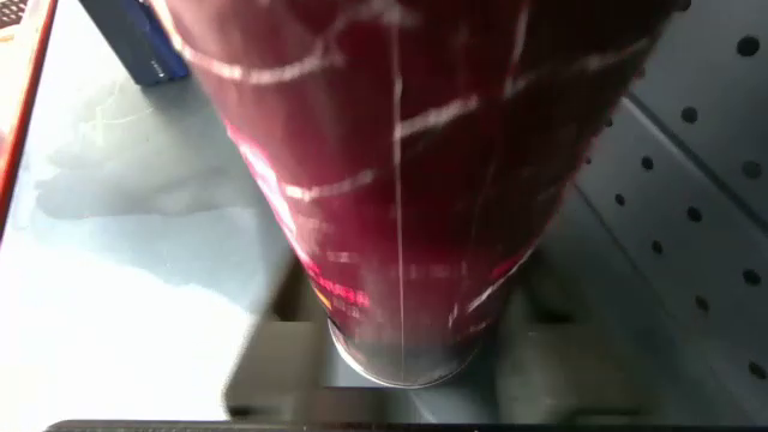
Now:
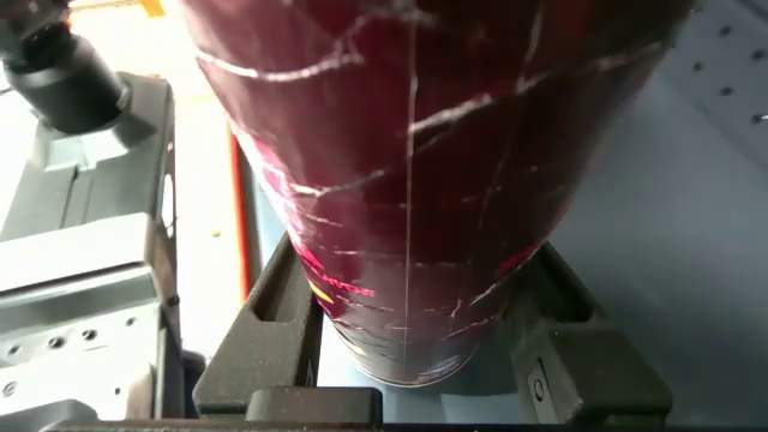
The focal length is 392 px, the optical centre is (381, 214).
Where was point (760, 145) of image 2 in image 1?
[593, 193]
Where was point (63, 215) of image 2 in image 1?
out of view
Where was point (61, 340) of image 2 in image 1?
out of view
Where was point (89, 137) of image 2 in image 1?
out of view
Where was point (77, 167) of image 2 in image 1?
out of view
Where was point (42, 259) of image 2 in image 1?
out of view
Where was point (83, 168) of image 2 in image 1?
out of view
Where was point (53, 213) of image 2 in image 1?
out of view
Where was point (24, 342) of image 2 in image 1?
out of view
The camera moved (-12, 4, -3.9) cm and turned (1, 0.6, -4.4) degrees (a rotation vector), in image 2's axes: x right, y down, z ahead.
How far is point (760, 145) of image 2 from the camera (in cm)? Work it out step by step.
Same point in image 1: (593, 193)
Lens distortion: small
Without the rotation = (593, 193) rotated by (-1, -0.6, 4.4) degrees = (588, 216)
Shift in x = 588 − 760 = -172 px
Pixels from centre = 588 − 381 = 207 px
Depth = (focal length × move right − pixels from centre × move ahead) ÷ shift = (392 × (-12) − 207 × (-3.9)) ÷ (-172) = (-4704 − (-807.3)) ÷ (-172) = -3896.7 ÷ (-172) = 22.7 cm
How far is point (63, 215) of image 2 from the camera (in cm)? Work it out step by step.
Same point in image 1: out of view, so can't triangulate
Depth ≈ 35.9 cm
